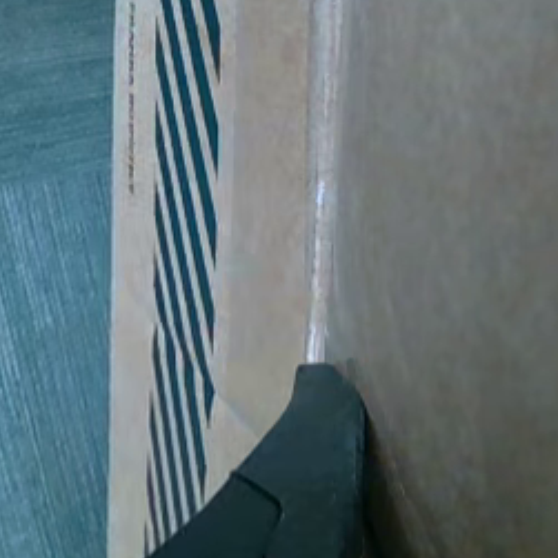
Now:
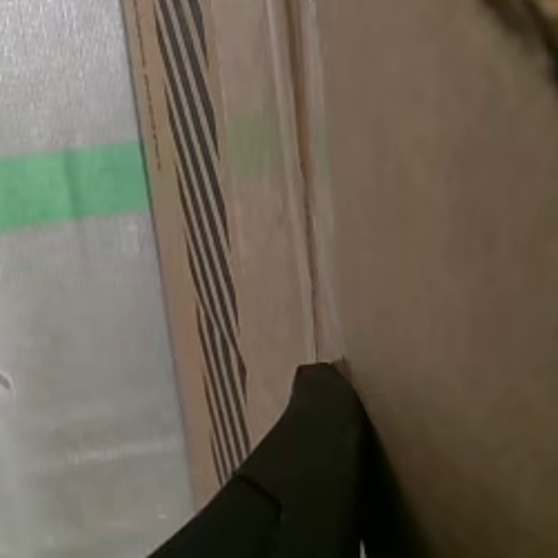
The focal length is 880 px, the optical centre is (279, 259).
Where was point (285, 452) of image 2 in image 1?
on the gripper
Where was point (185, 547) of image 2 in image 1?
on the gripper
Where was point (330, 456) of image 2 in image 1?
on the gripper
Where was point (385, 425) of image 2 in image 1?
on the gripper
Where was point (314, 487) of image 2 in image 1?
on the gripper
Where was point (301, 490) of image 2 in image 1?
on the gripper
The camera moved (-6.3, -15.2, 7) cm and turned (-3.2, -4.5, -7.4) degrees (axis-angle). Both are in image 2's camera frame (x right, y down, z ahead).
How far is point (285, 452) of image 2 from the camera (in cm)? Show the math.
In image 1: it moves with the camera, so can't triangulate
Estimated depth ≈ 7.8 cm
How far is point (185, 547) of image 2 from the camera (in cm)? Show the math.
In image 1: it moves with the camera, so can't triangulate
Estimated depth ≈ 6.1 cm
